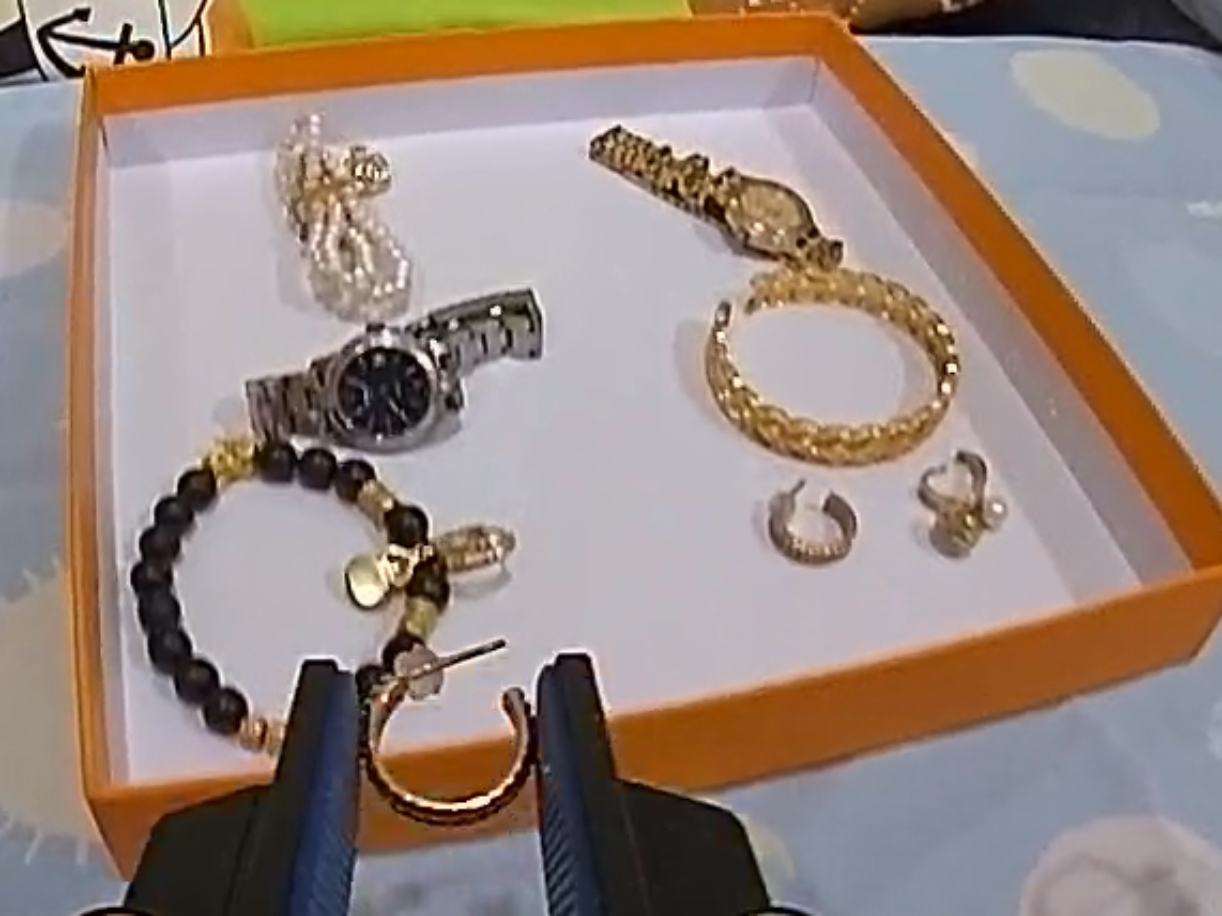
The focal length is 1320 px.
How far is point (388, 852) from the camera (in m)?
0.201
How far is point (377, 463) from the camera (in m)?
0.266
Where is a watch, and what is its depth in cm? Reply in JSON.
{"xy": [388, 388], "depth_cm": 26.4}
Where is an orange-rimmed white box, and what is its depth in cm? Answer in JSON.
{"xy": [720, 88], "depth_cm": 35.8}
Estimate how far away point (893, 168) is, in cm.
32.7
